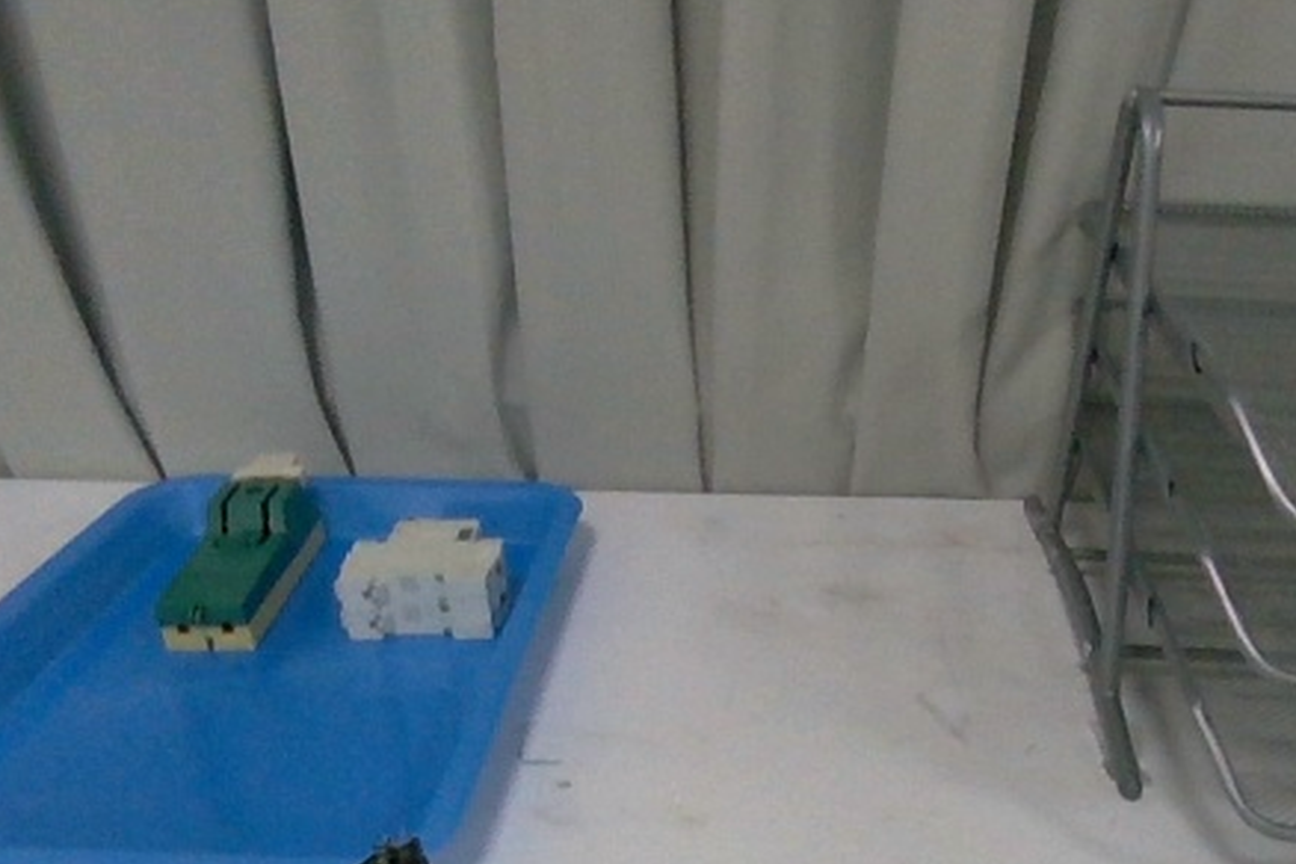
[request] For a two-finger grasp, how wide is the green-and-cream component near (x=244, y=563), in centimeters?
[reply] That'd be about 5.4 cm.
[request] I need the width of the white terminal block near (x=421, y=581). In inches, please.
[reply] Close to 3.3 in.
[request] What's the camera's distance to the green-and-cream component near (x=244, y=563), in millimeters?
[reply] Around 611 mm.
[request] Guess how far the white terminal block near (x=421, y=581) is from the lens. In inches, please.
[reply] It's about 23.2 in away.
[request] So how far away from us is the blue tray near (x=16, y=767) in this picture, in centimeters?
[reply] Around 51.1 cm.
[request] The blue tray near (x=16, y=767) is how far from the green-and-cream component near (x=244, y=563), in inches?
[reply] 5.8 in
